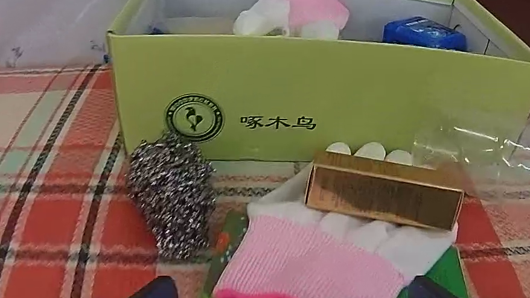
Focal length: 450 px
Along whichever side is longest, how long is the brown box at (396, 193)? (Unit: inches) Return JSON.
=> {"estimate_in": 3.2}
How wide is the brown box at (396, 193), so I know how far to open the claw? (Unit: inches) Return JSON.
=> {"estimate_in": 1.2}
Using depth, how far is the brown box at (396, 193) from the lime-green box at (252, 98)? (Unit: inches) Return JSON.
=> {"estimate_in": 3.9}
